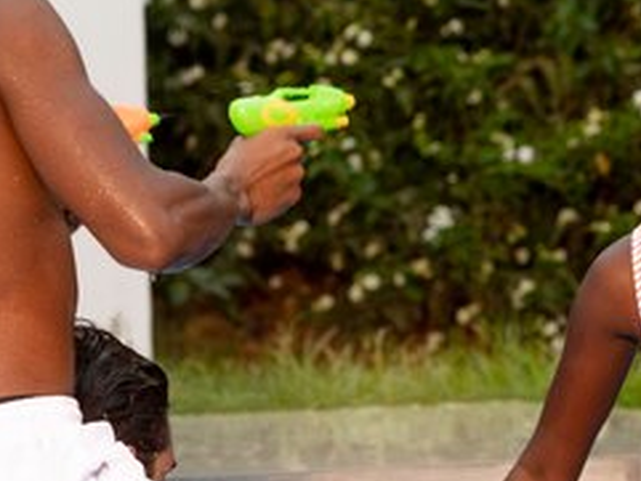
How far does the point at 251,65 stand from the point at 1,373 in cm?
1428

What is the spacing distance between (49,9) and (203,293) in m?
14.2

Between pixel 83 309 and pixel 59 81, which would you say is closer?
pixel 59 81

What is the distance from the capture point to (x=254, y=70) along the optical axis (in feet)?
71.9

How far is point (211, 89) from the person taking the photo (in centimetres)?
2162

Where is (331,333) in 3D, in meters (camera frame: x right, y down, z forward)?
(0.04, 0.38, 21.39)

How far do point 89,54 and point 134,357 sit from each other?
28.8 ft

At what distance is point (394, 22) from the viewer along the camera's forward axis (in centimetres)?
2141

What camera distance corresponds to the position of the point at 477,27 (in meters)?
21.5

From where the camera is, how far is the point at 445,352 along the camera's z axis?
2110cm

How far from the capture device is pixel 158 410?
903 centimetres

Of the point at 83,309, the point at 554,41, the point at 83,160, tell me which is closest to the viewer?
the point at 83,160

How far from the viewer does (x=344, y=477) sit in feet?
46.2

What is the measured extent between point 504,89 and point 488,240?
620mm

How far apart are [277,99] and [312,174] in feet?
41.5

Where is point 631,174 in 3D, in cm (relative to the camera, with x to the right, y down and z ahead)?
(123, -26, 2080)

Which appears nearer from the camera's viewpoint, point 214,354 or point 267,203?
point 267,203

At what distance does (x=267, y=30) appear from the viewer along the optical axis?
71.5 feet

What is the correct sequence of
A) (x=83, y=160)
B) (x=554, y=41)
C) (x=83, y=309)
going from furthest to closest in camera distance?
1. (x=554, y=41)
2. (x=83, y=309)
3. (x=83, y=160)

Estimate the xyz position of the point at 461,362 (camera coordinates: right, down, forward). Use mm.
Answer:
(533, 463, 19960)

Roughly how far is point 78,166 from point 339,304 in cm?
1438

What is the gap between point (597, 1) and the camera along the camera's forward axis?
21.0 m

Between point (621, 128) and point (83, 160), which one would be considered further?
point (621, 128)
